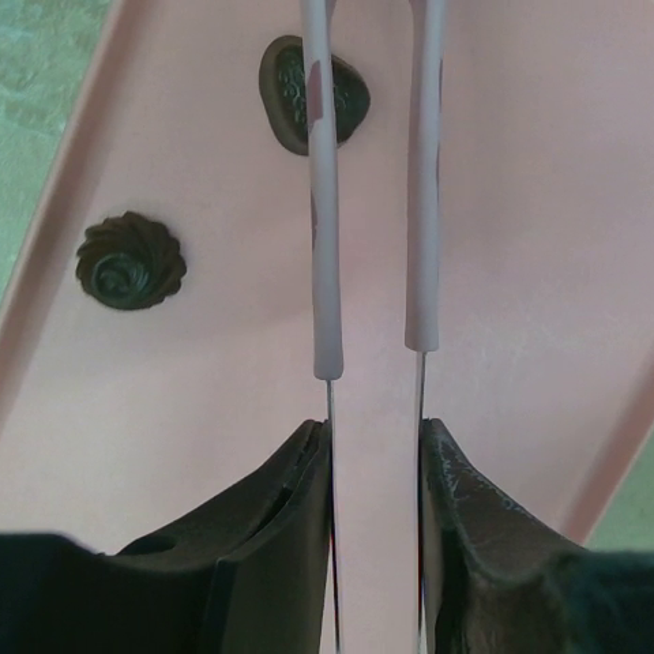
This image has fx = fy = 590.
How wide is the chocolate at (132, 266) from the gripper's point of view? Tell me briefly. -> 29 mm wide.
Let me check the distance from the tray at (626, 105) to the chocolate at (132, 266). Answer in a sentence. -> They're about 167 mm apart.
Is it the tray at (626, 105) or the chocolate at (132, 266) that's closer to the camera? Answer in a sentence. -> That's the chocolate.
